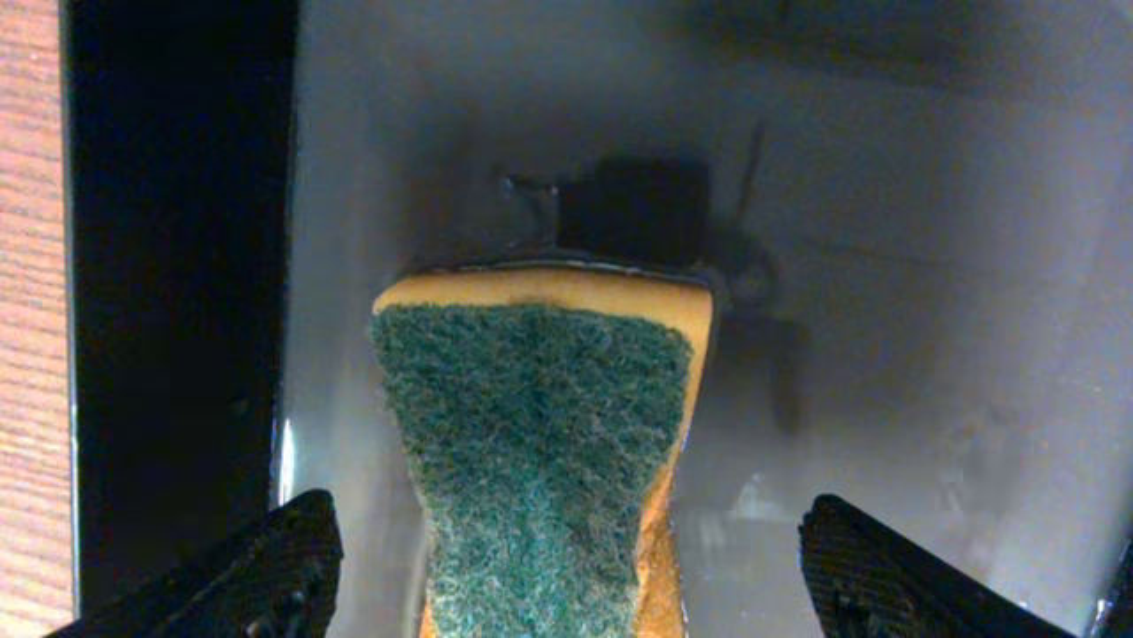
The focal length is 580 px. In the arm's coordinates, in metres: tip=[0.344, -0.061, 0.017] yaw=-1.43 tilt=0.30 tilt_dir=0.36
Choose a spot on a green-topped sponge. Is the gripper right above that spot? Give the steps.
Green-topped sponge: pixel (539, 442)
Going straight down, the gripper lands at: (564, 523)
Error right in the picture ≈ -0.004 m
Error up in the picture ≈ 0.016 m
Picture right, in the arm's axes = (cos(yaw), sin(yaw)) = (cos(-1.43), sin(-1.43)) = (0.140, -0.990)
Picture up, in the arm's axes = (-sin(yaw), cos(yaw)) = (0.990, 0.140)
Move = error right × picture right + error up × picture up = -0.004 × (0.140, -0.990) + 0.016 × (0.990, 0.140) = (0.015, 0.006) m
Goal = tip + move = (0.344, -0.061) + (0.015, 0.006) = (0.359, -0.055) m
Distance to move = √(0.015² + 0.006²) = 0.016 m
Lined up (within 0.02 m)? 0.016 < 0.02, so yes
